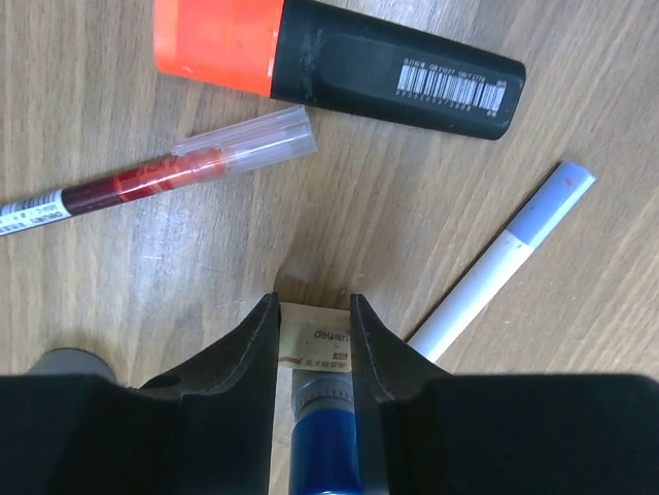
With the spot at pixel column 365, row 331 set to zero depth, the spot at pixel column 307, row 151 sits at 24 mm.
The image puts the spot at pixel column 386, row 44 at a depth of 111 mm.
In this photo, of the spot at pixel column 375, row 46 and the spot at pixel column 339, row 292, the one closer to the camera is the spot at pixel column 375, row 46.
Relative to the camera, the spot at pixel column 167, row 248 sits at a depth of 147 mm.
Straight-line distance, the spot at pixel column 365, row 331 to the spot at pixel column 307, row 151: 60 mm.
